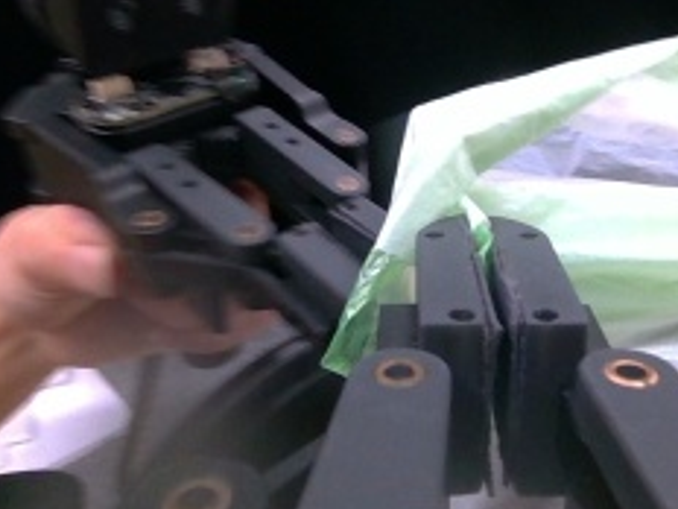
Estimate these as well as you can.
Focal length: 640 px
Let me know the depth of the spot at pixel <556, 334>. Measure in cm.
=> 7.6 centimeters
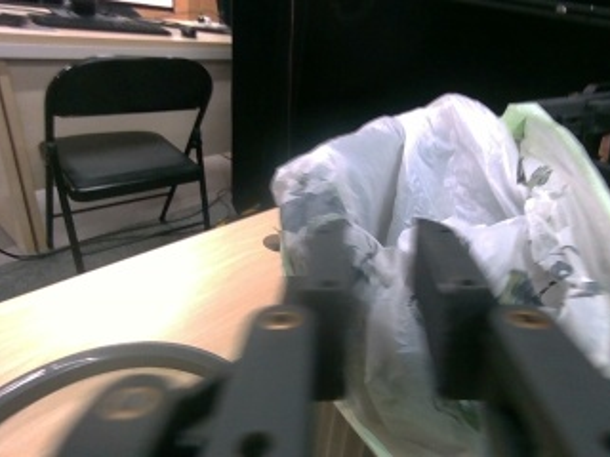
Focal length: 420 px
Let me know the depth of the spot at pixel <429, 40>. Measure in cm.
=> 130.3 centimeters
